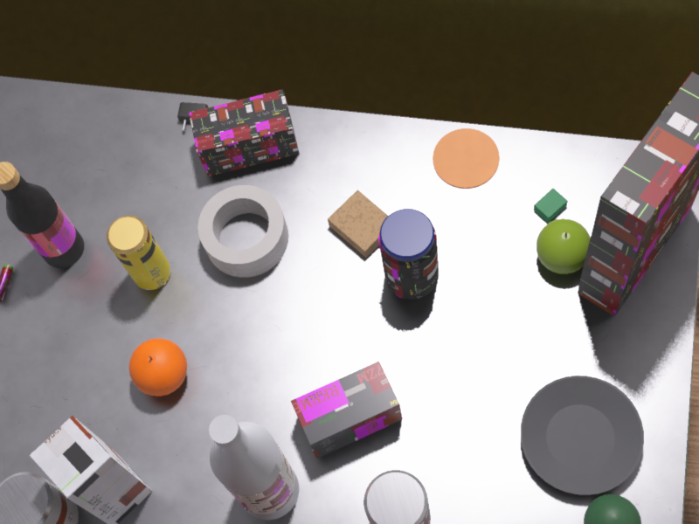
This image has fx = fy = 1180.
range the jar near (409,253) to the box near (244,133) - 1 ft
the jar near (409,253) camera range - 5 ft
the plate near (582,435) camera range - 5 ft
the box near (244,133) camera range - 5 ft
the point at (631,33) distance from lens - 5 ft
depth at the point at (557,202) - 5 ft
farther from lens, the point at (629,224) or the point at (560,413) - the point at (560,413)
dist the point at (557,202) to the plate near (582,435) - 1 ft
